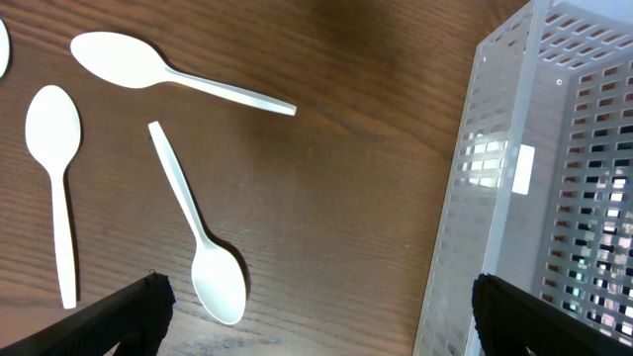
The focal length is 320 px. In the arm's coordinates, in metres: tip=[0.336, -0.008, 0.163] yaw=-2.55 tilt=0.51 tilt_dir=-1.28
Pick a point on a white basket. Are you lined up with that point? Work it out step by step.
White basket: at (537, 221)
Where the gripper would land: (282, 225)
Offset right in the picture ~ 0.238 m
Offset up in the picture ~ 0.003 m
Picture right, in the arm's axes = (cos(yaw), sin(yaw)) = (cos(-2.55), sin(-2.55)) = (-0.830, -0.558)
Picture up, in the arm's axes = (-sin(yaw), cos(yaw)) = (0.558, -0.830)
Move = offset right * picture right + offset up * picture up = 0.238 * (-0.830, -0.558) + 0.003 * (0.558, -0.830) = (-0.196, -0.135) m
Target = tip + move = (0.336, -0.008) + (-0.196, -0.135) = (0.140, -0.143) m
Length of the move = sqrt((-0.196)**2 + (-0.135)**2) = 0.238 m
Lined up (within 0.02 m)? 0.238 >= 0.02, so no
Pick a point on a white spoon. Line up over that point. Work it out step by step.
White spoon: at (53, 125)
Where the gripper would land: (282, 225)
Offset right in the picture ~ -0.177 m
Offset up in the picture ~ 0.078 m
Picture right, in the arm's axes = (cos(yaw), sin(yaw)) = (cos(-2.55), sin(-2.55)) = (-0.830, -0.558)
Picture up, in the arm's axes = (-sin(yaw), cos(yaw)) = (0.558, -0.830)
Move = offset right * picture right + offset up * picture up = -0.177 * (-0.830, -0.558) + 0.078 * (0.558, -0.830) = (0.190, 0.034) m
Target = tip + move = (0.336, -0.008) + (0.190, 0.034) = (0.526, 0.026) m
Length of the move = sqrt(0.190**2 + 0.034**2) = 0.193 m
Lined up before the move (within 0.02 m)? 0.193 >= 0.02, so no
